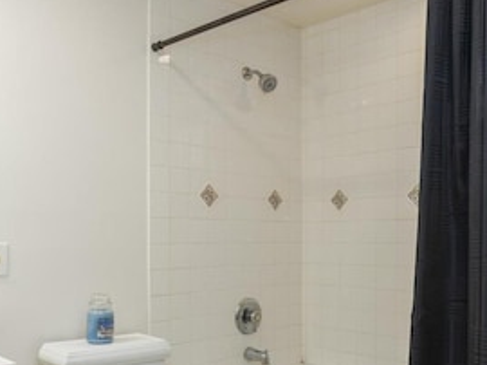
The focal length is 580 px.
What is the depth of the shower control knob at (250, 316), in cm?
291.0
